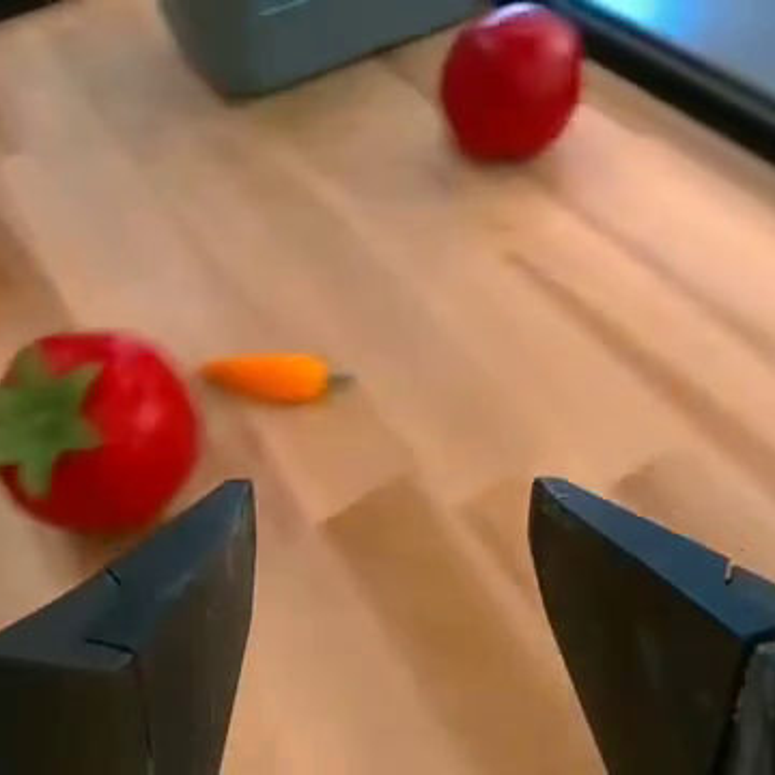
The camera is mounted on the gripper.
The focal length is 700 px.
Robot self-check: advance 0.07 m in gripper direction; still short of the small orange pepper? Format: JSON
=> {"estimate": true}
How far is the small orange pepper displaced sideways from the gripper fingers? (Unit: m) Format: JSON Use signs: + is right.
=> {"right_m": -0.034}
